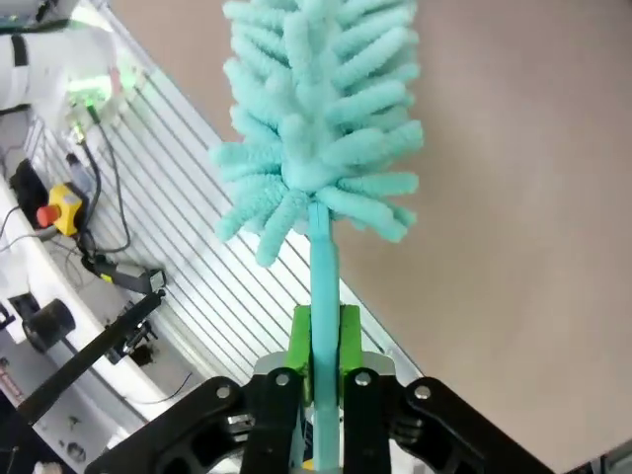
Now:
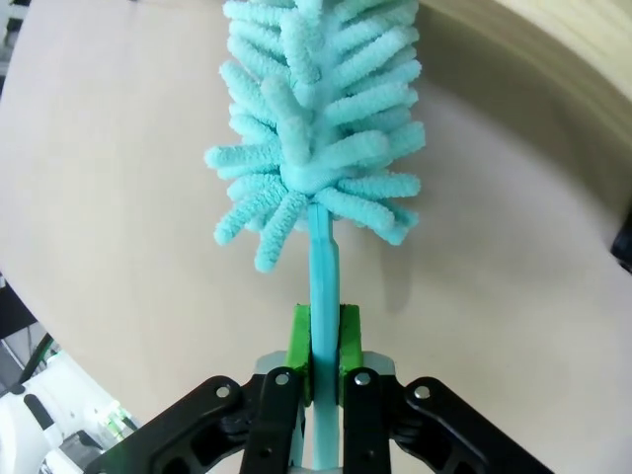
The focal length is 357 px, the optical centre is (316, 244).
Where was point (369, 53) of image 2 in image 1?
moved
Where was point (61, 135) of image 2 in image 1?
out of view
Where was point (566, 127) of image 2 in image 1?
out of view
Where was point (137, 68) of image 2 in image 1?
out of view
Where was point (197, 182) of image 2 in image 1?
out of view
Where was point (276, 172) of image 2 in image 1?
moved
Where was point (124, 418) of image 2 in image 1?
[91, 107]
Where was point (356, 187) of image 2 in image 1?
moved
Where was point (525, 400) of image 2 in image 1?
[522, 15]
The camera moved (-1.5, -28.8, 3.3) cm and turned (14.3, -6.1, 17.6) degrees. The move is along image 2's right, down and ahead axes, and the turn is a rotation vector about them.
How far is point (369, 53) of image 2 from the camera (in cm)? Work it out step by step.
Match in image 1: it moved, so can't triangulate
Depth by eye ≈ 9.8 cm
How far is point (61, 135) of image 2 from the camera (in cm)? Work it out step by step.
Match in image 1: out of view, so can't triangulate
Depth by eye ≈ 27.3 cm
